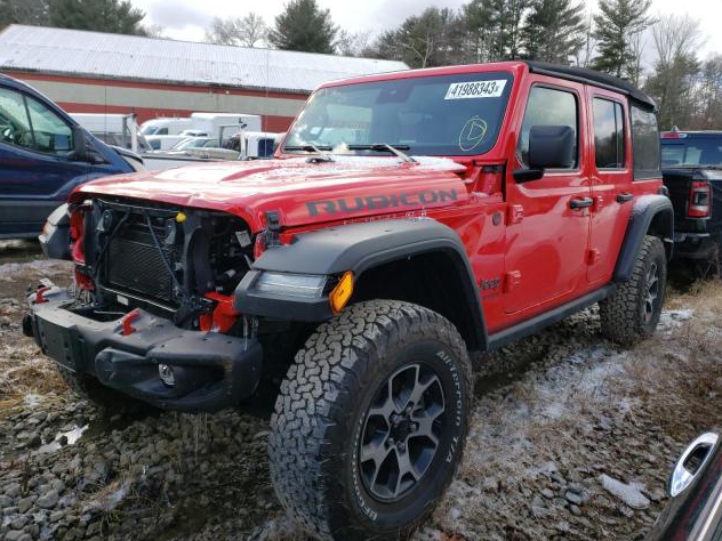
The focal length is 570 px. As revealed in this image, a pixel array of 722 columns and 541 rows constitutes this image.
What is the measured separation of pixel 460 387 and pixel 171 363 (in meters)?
1.18

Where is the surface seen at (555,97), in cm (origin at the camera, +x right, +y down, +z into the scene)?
(116, -103, 341)

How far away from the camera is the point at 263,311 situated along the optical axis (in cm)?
188

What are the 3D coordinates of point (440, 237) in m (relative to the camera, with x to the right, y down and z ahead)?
(0.33, -0.14, 2.38)

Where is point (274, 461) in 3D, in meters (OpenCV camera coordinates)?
(-0.30, 0.66, 1.97)

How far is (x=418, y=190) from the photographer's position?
2581mm

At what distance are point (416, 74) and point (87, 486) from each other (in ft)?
9.19

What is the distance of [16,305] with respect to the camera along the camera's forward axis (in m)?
5.03

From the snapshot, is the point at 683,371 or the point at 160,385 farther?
the point at 683,371

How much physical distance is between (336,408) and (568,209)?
220 cm

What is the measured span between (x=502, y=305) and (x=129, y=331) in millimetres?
1857

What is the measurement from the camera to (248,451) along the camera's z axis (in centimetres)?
292

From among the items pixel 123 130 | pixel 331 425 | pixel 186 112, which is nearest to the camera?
pixel 331 425

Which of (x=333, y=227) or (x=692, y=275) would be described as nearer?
(x=333, y=227)

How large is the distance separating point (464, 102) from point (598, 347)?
2459 mm

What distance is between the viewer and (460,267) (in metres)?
2.55

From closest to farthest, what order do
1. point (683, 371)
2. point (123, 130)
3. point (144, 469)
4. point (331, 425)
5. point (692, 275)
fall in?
1. point (331, 425)
2. point (144, 469)
3. point (683, 371)
4. point (692, 275)
5. point (123, 130)

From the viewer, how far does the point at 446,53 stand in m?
38.4

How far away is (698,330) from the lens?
195 inches

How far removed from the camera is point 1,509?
2.42 metres

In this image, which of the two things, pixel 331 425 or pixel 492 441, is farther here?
pixel 492 441

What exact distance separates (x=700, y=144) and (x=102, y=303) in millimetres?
8128

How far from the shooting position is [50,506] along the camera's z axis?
2.47 metres
